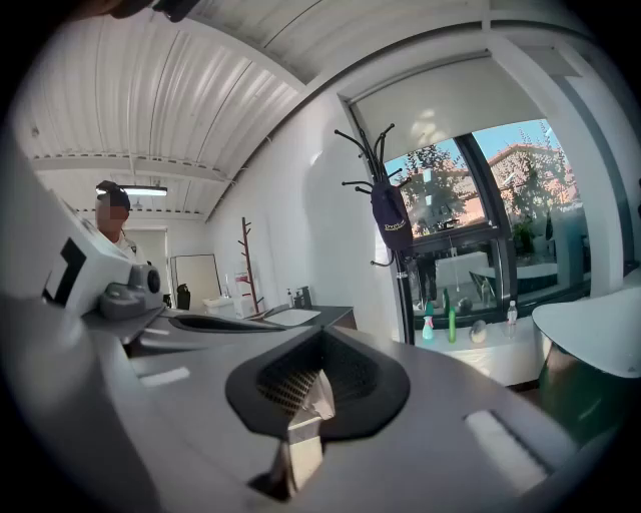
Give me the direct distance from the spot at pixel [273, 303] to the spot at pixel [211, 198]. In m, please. 2.61 m.
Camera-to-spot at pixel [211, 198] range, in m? 2.61 m.
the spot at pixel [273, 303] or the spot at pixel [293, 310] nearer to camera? The spot at pixel [293, 310].
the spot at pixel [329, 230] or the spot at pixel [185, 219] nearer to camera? The spot at pixel [329, 230].
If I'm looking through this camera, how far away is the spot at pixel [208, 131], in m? 1.26 m.
